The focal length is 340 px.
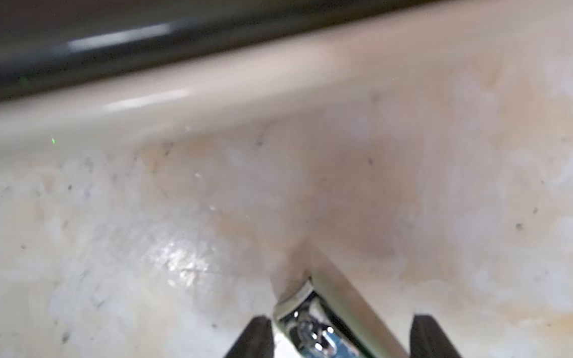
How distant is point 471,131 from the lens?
0.331ft

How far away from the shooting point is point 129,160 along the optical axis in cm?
11.2

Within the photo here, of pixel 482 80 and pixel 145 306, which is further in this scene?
pixel 145 306

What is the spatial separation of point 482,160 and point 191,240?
0.315 ft

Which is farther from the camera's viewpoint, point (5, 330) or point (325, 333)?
point (5, 330)

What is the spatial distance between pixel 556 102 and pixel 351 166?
7.0 centimetres

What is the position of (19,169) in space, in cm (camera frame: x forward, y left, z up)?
(11.6, 7.8, 0.4)

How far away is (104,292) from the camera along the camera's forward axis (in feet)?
0.395

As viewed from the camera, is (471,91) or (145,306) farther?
(145,306)

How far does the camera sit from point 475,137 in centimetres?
10.1

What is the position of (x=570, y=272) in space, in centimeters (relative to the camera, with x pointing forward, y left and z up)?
(10.6, -9.7, -3.0)

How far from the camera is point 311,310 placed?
0.104m

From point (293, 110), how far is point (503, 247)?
8.1cm

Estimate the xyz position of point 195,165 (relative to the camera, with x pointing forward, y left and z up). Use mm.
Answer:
(111, 27, 5)

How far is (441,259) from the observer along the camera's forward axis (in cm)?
10.9

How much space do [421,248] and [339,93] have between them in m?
0.055

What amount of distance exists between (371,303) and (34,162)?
0.367ft

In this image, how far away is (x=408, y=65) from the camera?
0.325 feet

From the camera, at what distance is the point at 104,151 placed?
0.113 meters

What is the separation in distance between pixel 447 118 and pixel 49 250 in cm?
12.9

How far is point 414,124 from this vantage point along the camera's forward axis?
0.336ft
